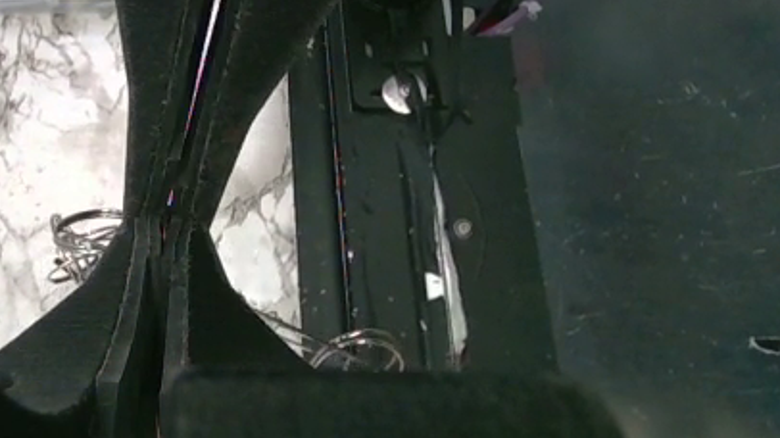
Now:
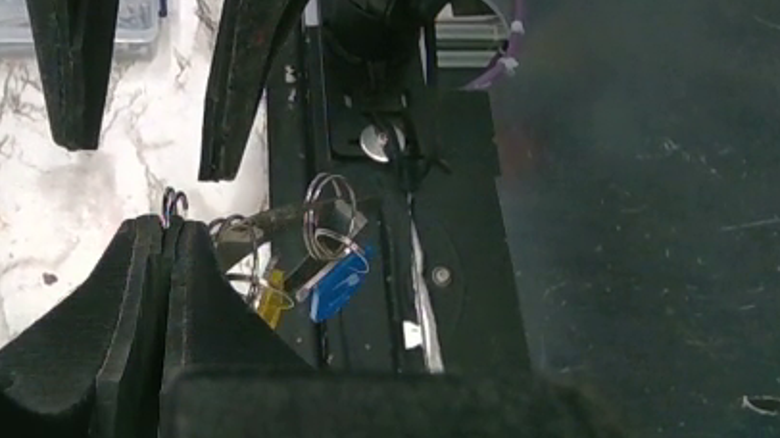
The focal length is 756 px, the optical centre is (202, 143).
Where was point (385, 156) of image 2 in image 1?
[407, 108]
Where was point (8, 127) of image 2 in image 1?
[25, 86]
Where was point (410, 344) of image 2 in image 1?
[432, 296]
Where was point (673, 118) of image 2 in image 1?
[695, 60]
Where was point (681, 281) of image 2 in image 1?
[696, 227]
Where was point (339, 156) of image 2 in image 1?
[360, 108]
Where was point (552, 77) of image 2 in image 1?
[575, 20]
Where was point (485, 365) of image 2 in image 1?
[504, 315]
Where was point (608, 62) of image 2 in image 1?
[631, 3]
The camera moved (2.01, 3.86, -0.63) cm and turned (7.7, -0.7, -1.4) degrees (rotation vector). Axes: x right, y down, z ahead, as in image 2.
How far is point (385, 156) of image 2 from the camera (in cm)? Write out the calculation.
Same point in image 1: (407, 108)
Lens distortion: small
Without the rotation = (407, 108) rotated by (-7.7, 0.7, 1.4) degrees = (417, 215)
Shift in y = 215 - 156 = 59 px
Pixels from centre = 215 - 143 = 72 px
Depth = (focal length * move down - pixels from centre * move ahead) / shift = (756 * 3.86 - 72 * (-0.63)) / 59 = (2918.16 - (-45.36)) / 59 = 2963.52 / 59 = 50.2 cm
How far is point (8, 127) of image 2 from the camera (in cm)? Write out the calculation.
Same point in image 1: (25, 86)
Lens distortion: small
Without the rotation = (25, 86) rotated by (-7.7, 0.7, 1.4) degrees = (35, 184)
Shift in y = 184 - 127 = 57 px
Pixels from centre = 184 - 143 = 41 px
Depth = (focal length * move down - pixels from centre * move ahead) / shift = (756 * 3.86 - 41 * (-0.63)) / 57 = (2918.16 - (-25.83)) / 57 = 2943.99 / 57 = 51.6 cm
